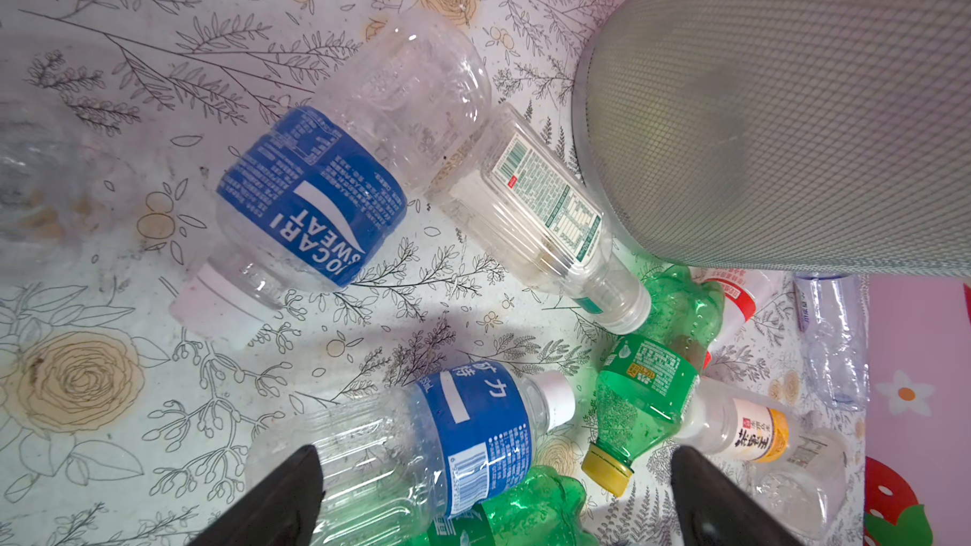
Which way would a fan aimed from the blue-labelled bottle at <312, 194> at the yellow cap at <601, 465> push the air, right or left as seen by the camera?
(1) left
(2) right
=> (2) right
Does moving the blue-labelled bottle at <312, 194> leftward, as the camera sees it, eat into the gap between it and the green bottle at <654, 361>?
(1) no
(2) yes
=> (1) no
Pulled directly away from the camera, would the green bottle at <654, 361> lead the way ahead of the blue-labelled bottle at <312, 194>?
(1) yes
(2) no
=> (1) yes
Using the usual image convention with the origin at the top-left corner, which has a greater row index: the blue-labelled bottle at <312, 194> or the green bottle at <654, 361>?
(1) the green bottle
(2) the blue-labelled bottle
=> (1) the green bottle
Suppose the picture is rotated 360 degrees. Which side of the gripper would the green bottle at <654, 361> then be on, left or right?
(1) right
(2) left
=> (1) right
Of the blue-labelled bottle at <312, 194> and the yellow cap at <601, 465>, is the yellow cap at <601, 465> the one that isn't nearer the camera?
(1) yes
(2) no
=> (1) yes
